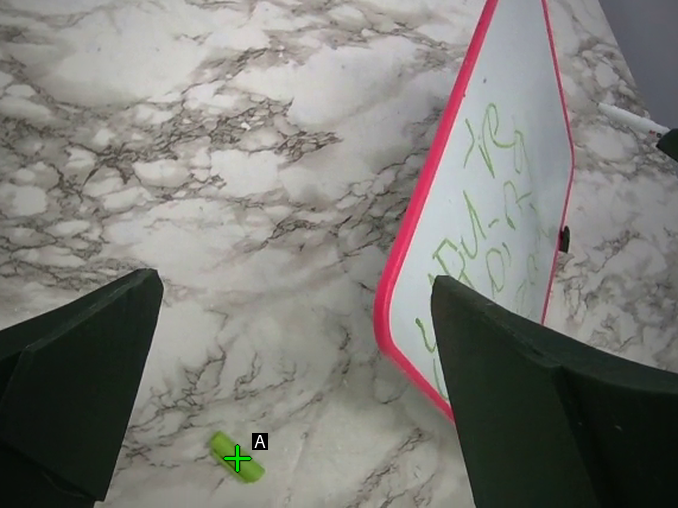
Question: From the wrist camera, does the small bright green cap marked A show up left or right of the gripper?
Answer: left

